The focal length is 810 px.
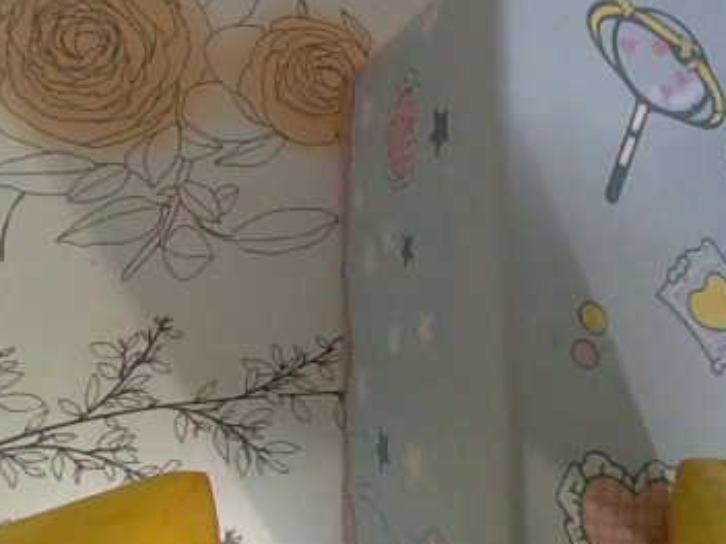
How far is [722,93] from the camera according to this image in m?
0.099

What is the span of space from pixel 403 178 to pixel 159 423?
0.063m

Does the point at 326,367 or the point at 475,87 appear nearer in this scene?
the point at 475,87

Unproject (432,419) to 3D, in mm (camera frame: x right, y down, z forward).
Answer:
(10, 20, 114)

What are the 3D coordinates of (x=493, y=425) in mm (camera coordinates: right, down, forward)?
(15, 18, 94)

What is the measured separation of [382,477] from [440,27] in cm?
7.2

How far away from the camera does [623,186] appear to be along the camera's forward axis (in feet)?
0.312

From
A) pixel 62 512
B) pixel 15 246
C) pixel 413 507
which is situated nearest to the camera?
pixel 62 512

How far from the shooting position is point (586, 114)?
0.309ft

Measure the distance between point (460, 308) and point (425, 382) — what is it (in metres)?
0.017

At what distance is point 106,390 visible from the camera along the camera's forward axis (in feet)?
0.477

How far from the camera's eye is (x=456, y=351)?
10.5 centimetres

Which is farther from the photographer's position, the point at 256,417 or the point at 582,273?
the point at 256,417

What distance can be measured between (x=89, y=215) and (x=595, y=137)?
0.302 ft

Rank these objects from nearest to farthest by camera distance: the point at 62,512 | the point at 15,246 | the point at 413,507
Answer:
the point at 62,512 → the point at 413,507 → the point at 15,246

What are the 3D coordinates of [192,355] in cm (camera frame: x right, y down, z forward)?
(-3.1, 1.5, 15.0)

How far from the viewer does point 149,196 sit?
0.490ft

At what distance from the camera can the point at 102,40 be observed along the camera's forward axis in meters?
0.148

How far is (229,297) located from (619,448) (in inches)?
3.24

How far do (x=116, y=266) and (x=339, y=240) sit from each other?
41 mm

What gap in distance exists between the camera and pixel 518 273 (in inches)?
3.59

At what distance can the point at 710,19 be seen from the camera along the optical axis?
100 millimetres
